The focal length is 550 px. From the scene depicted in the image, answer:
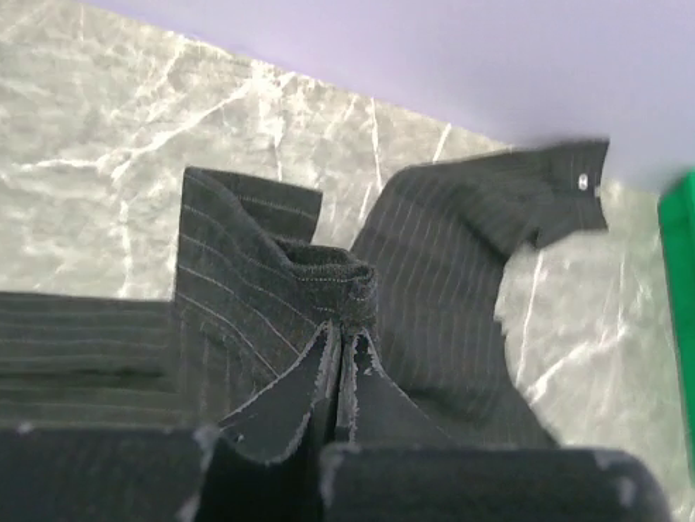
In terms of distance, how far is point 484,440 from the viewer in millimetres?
475

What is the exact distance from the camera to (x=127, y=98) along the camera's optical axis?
1.572 feet

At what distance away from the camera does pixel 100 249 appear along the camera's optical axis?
0.428 metres

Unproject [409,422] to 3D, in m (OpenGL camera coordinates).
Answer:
(0.009, -0.024, -0.083)

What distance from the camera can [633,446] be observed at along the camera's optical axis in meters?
0.546

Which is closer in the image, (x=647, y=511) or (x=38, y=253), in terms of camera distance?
(x=647, y=511)

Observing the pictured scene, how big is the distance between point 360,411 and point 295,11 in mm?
472

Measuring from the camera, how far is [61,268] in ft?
1.354

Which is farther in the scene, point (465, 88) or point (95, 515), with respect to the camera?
point (465, 88)

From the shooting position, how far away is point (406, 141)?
57.5 centimetres

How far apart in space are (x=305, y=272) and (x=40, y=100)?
0.388 metres

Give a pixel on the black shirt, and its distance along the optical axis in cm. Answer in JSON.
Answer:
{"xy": [444, 261], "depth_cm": 53.6}

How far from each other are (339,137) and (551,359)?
1.005 feet

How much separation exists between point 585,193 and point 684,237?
13.1 cm

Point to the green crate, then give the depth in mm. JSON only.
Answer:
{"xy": [694, 312], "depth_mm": 599}

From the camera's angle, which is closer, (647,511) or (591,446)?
(647,511)

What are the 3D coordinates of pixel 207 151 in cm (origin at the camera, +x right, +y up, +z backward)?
(-12.2, 9.5, -48.9)

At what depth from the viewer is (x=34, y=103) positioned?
0.449 meters

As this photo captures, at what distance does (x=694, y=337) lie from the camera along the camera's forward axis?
59.3 cm
